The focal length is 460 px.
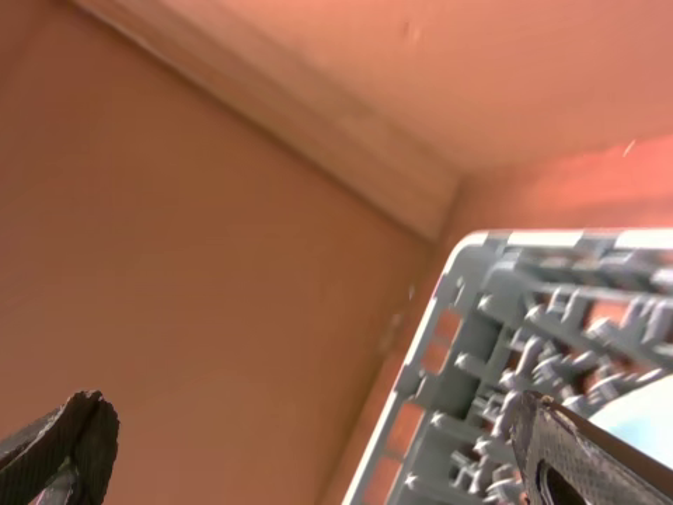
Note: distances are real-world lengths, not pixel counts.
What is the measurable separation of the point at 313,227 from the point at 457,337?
0.888 ft

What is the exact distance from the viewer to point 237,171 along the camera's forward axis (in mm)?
598

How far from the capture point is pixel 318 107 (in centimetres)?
60.1

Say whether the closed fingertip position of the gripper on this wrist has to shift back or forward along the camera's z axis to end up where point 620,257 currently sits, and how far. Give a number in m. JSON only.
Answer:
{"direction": "forward", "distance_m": 0.217}

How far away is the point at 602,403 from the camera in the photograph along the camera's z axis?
333 millimetres

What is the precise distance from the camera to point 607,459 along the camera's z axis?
67 millimetres

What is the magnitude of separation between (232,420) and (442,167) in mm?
441

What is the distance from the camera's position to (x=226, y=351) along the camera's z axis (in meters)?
0.571

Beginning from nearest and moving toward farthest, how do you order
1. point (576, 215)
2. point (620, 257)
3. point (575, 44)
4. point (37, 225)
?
point (620, 257) → point (575, 44) → point (576, 215) → point (37, 225)

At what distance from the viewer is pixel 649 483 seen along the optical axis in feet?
0.199

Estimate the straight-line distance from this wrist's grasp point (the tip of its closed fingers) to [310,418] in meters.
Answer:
0.541

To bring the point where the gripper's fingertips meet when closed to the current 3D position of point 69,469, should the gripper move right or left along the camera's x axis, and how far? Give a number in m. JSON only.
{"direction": "left", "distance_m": 0.041}

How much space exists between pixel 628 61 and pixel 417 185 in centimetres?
33.6

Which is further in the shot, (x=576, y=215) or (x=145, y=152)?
(x=145, y=152)

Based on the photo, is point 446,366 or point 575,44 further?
point 446,366

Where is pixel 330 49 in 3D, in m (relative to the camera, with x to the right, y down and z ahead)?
(-0.008, -0.226, 0.507)

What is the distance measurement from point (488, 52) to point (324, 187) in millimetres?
292

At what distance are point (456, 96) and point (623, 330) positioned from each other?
27.8 centimetres

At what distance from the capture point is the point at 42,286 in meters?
0.505

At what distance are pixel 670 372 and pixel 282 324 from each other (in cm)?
41.5

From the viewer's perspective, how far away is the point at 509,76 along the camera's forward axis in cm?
42.2

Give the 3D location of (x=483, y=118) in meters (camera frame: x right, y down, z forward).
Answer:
(0.160, -0.147, 0.506)

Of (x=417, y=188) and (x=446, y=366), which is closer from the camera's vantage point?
(x=446, y=366)

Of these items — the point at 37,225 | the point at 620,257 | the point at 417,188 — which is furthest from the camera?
the point at 417,188

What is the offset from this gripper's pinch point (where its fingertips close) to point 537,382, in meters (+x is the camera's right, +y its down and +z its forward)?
(0.176, 0.076, 0.298)

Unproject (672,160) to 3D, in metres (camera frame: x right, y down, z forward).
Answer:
(0.289, -0.079, 0.403)

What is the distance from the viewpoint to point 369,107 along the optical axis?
590mm
